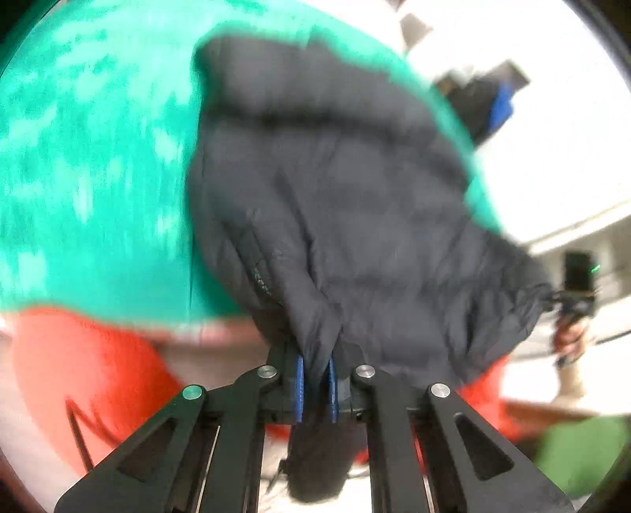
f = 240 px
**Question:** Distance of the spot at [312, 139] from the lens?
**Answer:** 25.7 centimeters

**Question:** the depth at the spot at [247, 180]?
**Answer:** 20.5 centimeters

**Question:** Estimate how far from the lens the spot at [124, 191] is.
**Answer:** 17.3 centimeters

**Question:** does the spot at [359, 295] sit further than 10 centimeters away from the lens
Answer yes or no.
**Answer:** yes

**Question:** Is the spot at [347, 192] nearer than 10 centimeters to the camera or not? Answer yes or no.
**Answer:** no

